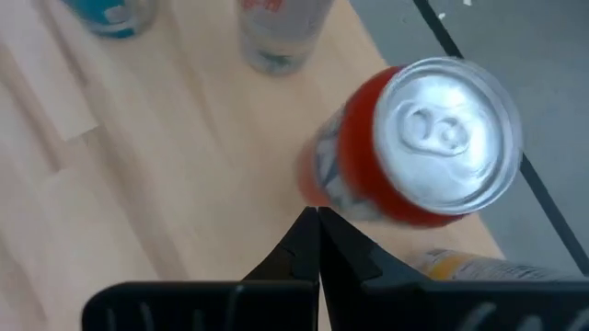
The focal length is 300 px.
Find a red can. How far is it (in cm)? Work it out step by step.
Pixel: (409, 159)
Opposite edges: (401, 222), (421, 60)
Apparent span = sqrt((421 - 401)^2 + (222 - 60)^2) = 163 px
True span ≈ 5.7 cm
Depth = focal length * true span / apparent span = 300 * 5.7 / 163 = 10.5 cm
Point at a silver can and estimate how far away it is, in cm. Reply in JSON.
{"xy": [281, 23], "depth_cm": 15.7}
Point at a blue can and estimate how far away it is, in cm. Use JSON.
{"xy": [117, 18], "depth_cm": 18.4}
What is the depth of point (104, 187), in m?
0.326
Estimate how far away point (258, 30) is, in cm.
16.8
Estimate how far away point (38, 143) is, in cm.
32.1
